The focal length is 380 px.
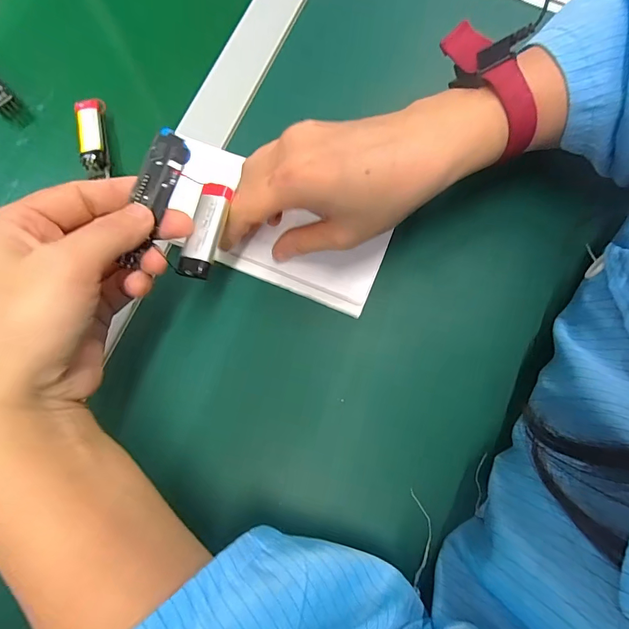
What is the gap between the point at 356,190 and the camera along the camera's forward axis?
19.6 centimetres

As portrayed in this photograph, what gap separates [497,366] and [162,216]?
224 mm

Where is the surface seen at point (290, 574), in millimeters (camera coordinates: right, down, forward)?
(-10, 116, 166)

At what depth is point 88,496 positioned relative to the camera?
0.469 feet

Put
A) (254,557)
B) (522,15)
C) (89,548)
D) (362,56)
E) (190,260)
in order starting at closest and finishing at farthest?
(89,548)
(254,557)
(190,260)
(522,15)
(362,56)

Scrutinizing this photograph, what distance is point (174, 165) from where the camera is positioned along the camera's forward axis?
0.196 meters

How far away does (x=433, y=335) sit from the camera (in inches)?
10.27

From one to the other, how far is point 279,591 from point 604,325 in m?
0.200

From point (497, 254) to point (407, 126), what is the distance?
0.120 m

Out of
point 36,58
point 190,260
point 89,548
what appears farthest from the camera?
point 36,58

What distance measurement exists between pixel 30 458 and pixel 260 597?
106 mm

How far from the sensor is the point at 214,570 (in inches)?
6.07

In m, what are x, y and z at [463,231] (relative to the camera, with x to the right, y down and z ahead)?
(0.104, -0.058, 0.271)

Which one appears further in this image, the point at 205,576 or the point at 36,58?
the point at 36,58

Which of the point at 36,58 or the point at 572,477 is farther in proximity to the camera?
the point at 36,58

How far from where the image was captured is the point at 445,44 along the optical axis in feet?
0.690

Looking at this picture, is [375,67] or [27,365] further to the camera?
[375,67]

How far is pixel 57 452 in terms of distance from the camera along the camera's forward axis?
144 mm

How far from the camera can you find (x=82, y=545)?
0.136m

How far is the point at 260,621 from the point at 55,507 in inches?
3.63

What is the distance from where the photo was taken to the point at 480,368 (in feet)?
0.831

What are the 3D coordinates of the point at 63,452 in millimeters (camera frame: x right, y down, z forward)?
(-98, 54, 146)

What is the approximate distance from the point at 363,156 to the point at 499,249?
0.136 meters
